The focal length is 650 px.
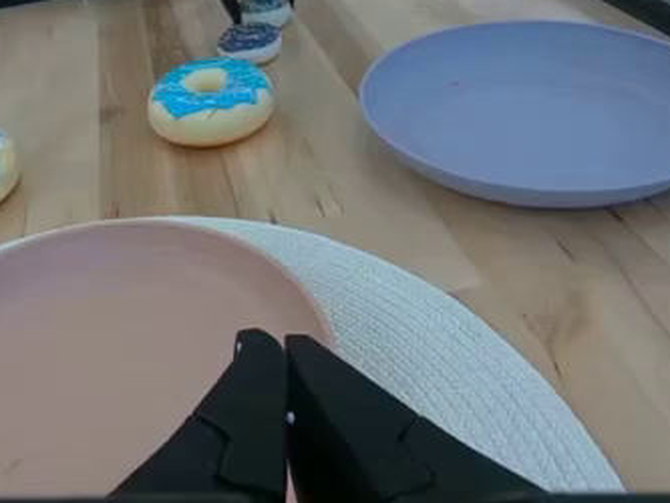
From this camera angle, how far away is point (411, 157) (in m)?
0.356

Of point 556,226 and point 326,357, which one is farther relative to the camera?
point 556,226

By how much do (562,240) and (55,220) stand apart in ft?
0.897

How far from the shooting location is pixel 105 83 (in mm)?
494

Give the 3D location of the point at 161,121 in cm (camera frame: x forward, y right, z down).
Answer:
(40.8, -11.2, -8.4)

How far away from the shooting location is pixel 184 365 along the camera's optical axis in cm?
27.4

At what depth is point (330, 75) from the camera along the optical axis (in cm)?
49.0

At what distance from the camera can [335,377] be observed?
88 mm

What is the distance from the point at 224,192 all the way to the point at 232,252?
86 mm

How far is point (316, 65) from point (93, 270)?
0.271m

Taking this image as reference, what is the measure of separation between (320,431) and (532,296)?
0.824ft

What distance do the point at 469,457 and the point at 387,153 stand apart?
0.348 metres

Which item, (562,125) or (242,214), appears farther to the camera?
(562,125)

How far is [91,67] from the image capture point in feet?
1.701

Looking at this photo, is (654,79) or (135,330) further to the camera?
(654,79)

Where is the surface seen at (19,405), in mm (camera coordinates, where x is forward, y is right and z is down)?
(255, -132, 65)

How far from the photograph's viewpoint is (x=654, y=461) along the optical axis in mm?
254

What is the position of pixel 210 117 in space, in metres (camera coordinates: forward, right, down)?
(0.398, -0.078, -0.083)

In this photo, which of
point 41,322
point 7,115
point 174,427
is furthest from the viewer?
point 7,115

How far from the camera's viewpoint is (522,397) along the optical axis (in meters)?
0.269

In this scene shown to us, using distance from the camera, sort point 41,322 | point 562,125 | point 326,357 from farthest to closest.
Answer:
1. point 562,125
2. point 41,322
3. point 326,357

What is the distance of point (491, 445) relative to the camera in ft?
0.829

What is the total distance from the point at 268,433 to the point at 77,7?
2.206 ft
